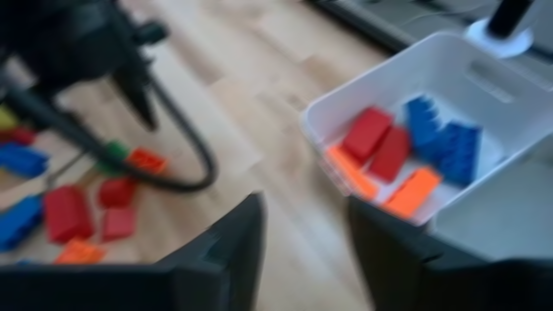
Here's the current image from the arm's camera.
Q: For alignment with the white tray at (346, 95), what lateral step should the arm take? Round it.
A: 5 cm right
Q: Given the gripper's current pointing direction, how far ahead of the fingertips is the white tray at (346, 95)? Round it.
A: 19 cm
